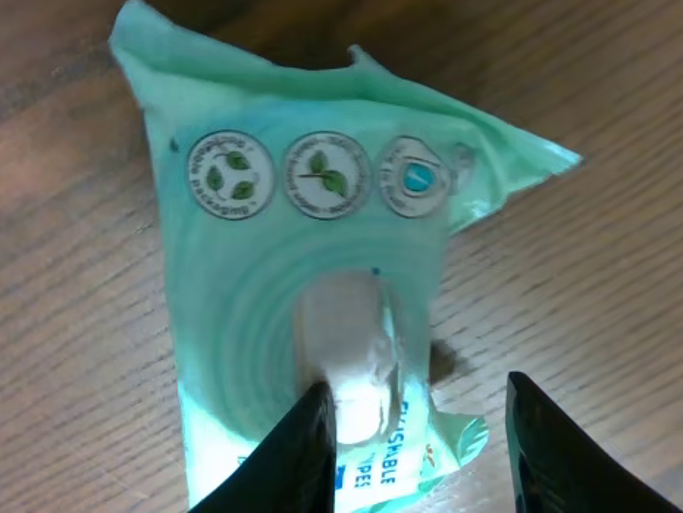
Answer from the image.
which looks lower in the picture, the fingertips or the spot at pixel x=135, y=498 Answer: the spot at pixel x=135, y=498
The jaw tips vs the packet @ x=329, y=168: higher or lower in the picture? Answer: lower
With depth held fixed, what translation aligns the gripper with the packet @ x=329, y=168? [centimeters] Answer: left 1.5, up 4.7
